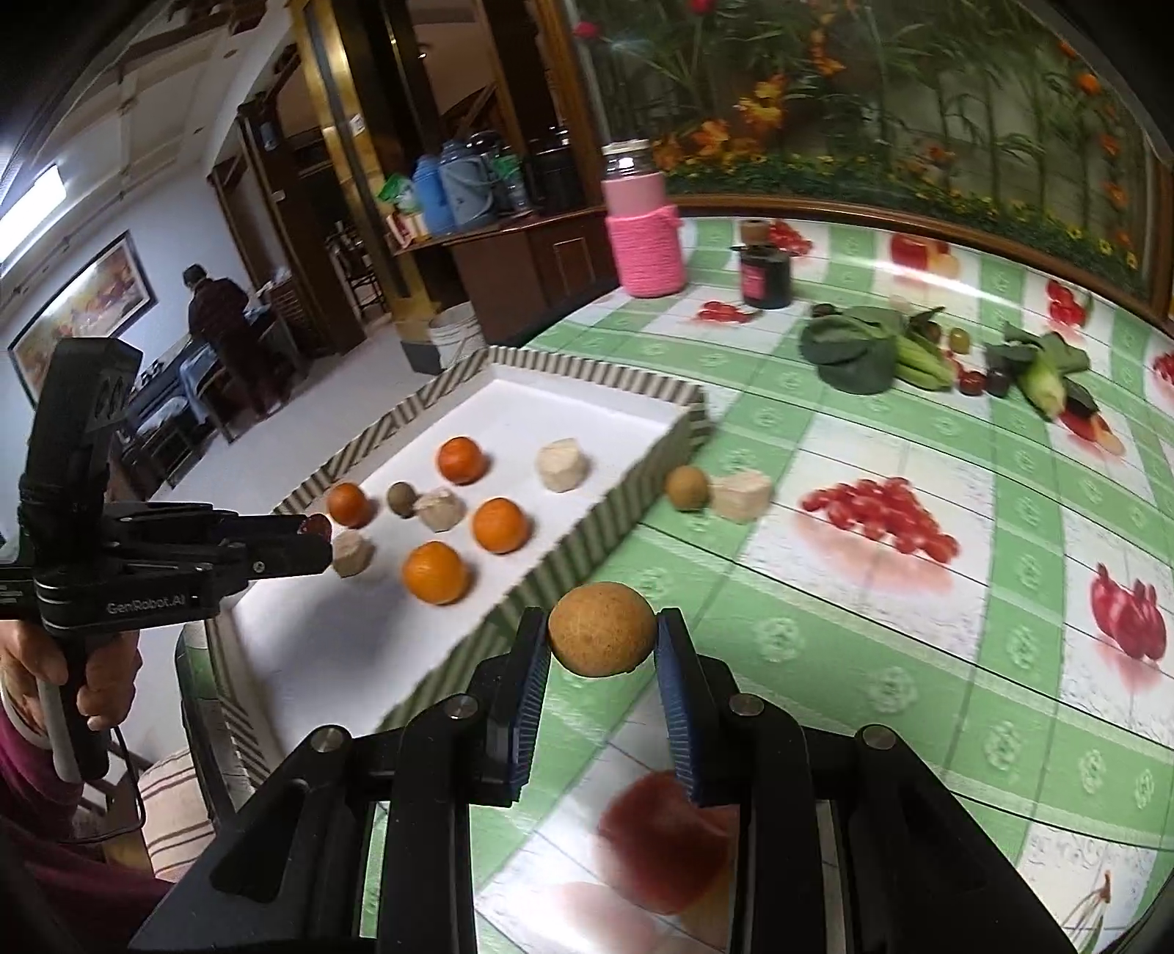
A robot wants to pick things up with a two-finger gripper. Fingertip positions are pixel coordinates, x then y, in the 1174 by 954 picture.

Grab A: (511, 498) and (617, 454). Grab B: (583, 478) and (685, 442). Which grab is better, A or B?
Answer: A

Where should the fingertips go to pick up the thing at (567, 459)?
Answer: [[525, 487], [602, 460]]

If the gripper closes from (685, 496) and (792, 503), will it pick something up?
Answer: No

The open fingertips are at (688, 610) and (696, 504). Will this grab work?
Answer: No

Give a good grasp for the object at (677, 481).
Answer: [[718, 473], [718, 528]]

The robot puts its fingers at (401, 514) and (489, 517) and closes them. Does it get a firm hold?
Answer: No

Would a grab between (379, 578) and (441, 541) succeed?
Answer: No

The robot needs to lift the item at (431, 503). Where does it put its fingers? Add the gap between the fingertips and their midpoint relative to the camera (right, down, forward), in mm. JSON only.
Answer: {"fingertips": [[409, 532], [476, 496]], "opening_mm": 50, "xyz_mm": [-100, 6, 276]}

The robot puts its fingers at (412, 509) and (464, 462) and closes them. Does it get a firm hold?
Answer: No

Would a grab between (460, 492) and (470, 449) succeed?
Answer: Yes

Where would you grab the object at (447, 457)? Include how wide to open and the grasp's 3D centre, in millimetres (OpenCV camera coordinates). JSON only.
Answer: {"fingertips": [[425, 490], [503, 445]], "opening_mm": 64, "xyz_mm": [-93, -26, 303]}

